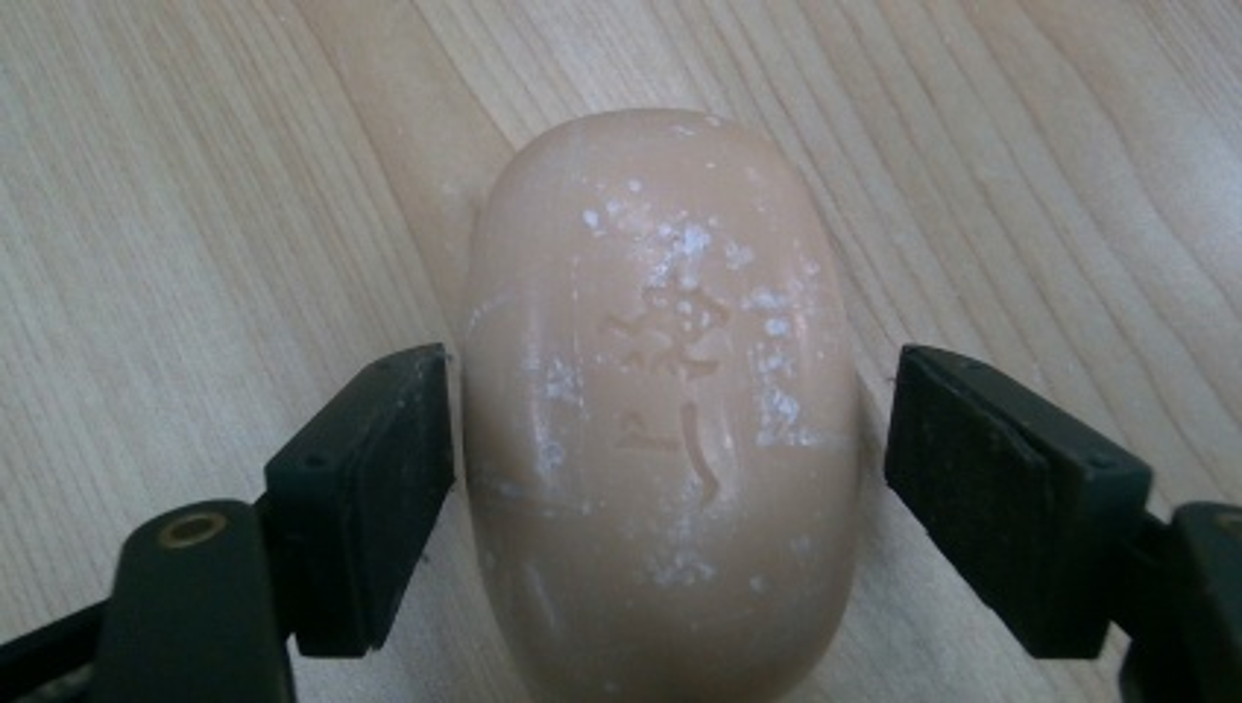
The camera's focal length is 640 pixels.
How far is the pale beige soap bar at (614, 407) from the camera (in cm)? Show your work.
Actual span ~ 4.6 cm
Edge pixels: (467, 407), (853, 407)
Span in the image = 853 - 467 = 386 px
Depth = focal length * actual span / span in the image = 640 * 4.6 / 386 = 7.6 cm
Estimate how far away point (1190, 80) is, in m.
0.12
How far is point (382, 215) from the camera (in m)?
0.12
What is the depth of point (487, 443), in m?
0.07
